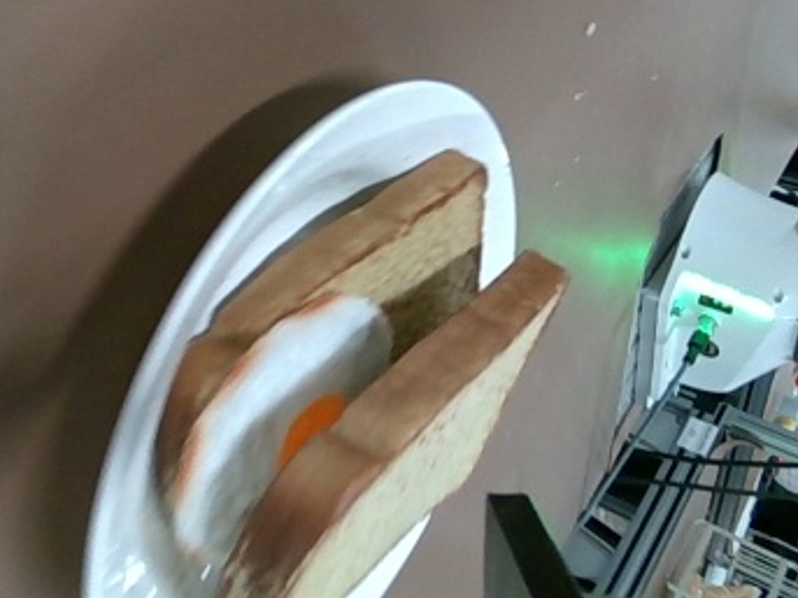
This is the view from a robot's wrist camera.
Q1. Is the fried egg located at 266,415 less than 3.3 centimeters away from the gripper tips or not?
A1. No.

